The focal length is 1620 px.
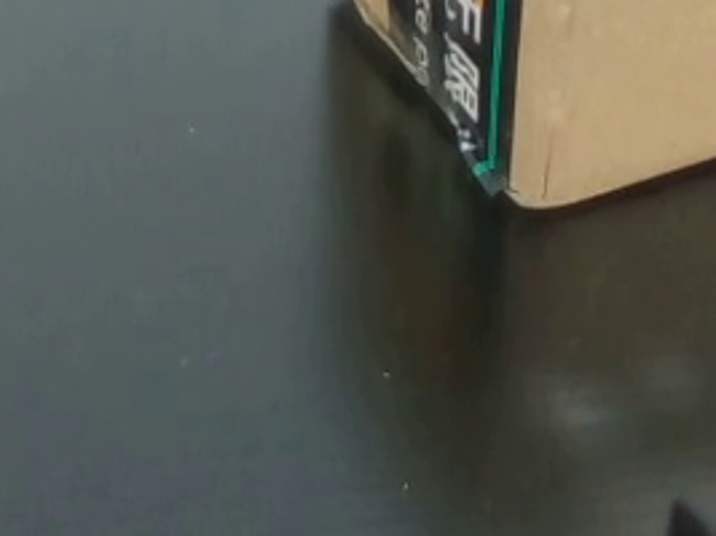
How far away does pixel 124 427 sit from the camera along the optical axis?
0.298 meters

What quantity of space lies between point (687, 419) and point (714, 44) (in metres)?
0.080

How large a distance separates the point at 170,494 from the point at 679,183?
13.3 centimetres

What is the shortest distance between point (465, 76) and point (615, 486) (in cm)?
9.9

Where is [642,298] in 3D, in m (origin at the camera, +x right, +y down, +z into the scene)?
(0.055, 0.006, 0.326)

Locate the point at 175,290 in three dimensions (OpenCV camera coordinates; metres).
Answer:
(-0.037, 0.005, 0.327)

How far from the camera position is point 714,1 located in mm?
328

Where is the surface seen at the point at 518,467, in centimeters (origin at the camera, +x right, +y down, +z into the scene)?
(2.8, 3.5, 29.2)

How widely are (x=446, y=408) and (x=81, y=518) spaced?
0.230ft

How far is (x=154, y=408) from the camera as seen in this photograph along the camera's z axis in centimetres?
30.2

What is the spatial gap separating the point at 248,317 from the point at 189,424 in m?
0.031

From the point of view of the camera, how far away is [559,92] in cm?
32.6

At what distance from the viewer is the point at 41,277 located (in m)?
0.330

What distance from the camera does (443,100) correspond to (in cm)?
36.1

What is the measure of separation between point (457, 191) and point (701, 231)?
50mm

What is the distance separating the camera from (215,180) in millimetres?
354

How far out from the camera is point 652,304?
32.4 centimetres

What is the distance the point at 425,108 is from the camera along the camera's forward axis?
1.228 feet
